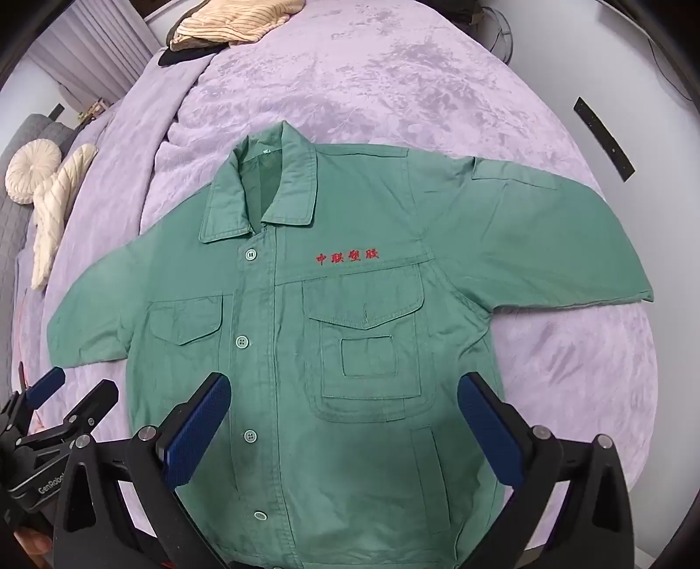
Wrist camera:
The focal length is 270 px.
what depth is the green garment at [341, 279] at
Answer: 30.5 centimeters.
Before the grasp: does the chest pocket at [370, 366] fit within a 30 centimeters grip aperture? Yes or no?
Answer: Yes.
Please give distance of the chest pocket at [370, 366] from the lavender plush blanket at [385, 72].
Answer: 52.9 centimeters.
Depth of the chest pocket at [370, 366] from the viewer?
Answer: 27.1 centimeters.
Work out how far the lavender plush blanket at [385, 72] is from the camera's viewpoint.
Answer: 38.3 centimeters.
